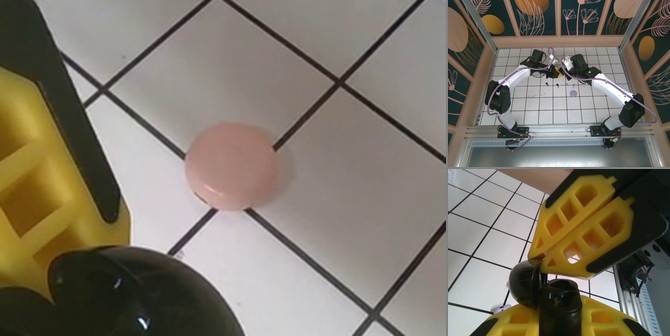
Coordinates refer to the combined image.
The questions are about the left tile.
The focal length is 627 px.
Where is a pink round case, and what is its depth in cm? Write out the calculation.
Location: (231, 165)
Endpoints: (185, 166), (277, 166)
Apparent size = 277 − 185 = 92 px
Actual size ≈ 4.9 cm
Distance from the camera = focal length × actual size / apparent size = 627 × 4.9 / 92 = 33.4 cm
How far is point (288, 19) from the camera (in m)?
0.392
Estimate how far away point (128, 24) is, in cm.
38.7
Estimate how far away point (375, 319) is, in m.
0.321
